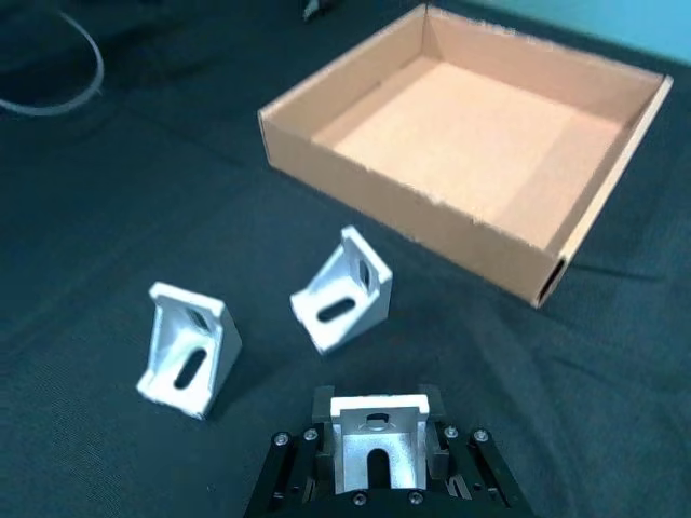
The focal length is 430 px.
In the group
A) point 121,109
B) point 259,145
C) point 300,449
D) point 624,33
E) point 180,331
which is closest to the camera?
point 300,449

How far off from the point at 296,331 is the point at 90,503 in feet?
0.369

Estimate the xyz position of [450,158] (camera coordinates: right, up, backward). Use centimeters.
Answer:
(7.5, 7.2, -30.1)

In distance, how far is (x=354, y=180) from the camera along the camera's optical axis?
0.828ft

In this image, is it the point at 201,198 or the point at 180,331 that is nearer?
the point at 180,331

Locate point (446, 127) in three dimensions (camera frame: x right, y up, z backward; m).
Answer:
(0.077, 0.101, -0.323)

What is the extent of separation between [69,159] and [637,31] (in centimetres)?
50.7

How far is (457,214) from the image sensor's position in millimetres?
219

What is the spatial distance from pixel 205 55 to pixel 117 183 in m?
0.179

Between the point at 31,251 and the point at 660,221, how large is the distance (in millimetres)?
389

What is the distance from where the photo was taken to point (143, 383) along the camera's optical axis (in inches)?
7.67

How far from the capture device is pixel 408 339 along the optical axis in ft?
0.713

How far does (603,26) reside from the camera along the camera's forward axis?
0.413 meters

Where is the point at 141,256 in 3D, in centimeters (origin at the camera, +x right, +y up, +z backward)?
(-12.1, 0.2, -25.2)

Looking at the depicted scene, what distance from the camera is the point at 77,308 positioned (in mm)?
232

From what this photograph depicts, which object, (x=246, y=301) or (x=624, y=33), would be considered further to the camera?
(x=624, y=33)

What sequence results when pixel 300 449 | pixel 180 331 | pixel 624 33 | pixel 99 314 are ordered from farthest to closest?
pixel 624 33 → pixel 99 314 → pixel 180 331 → pixel 300 449

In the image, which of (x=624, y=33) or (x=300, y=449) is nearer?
(x=300, y=449)

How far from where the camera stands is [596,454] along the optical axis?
183mm

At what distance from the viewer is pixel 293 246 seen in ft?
0.838

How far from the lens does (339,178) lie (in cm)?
26.2

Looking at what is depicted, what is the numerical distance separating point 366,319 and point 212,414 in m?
0.085

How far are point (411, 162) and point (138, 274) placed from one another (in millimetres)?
191
